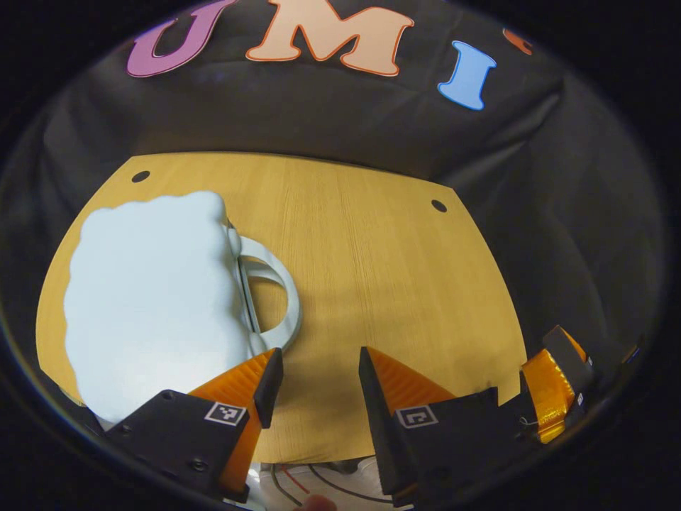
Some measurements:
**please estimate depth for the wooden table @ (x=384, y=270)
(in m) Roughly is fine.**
It's 0.41 m away.

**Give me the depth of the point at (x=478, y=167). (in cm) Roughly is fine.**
It's about 56 cm away.

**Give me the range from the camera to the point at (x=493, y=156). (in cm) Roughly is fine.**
I'd estimate 52 cm.

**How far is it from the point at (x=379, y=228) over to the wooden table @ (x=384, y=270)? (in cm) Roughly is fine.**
It's about 11 cm.

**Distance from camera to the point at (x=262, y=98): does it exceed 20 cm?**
yes

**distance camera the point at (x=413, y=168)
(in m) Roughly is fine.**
0.57 m, roughly.

